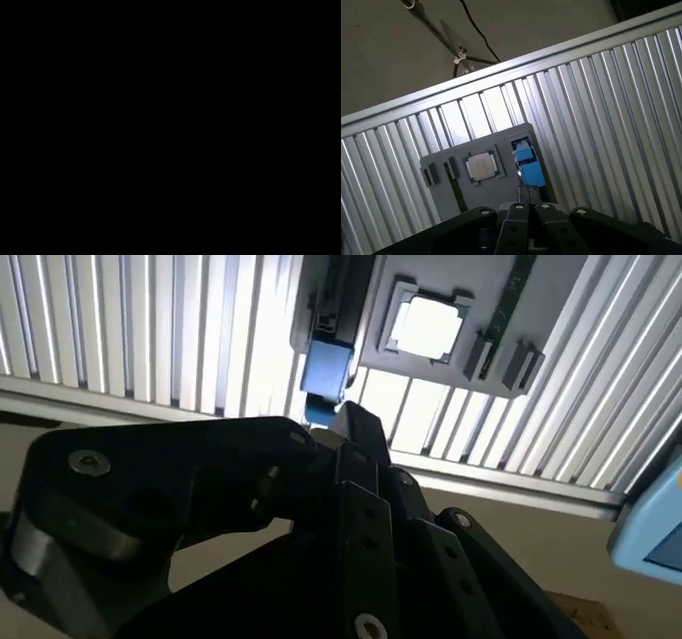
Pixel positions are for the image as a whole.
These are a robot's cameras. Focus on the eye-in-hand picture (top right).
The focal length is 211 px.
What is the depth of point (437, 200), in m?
0.369
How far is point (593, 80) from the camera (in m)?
0.366
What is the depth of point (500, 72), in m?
0.365
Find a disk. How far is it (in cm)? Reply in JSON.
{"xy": [529, 163], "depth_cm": 21.6}
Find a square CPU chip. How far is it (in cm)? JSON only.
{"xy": [482, 165], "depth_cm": 35.2}
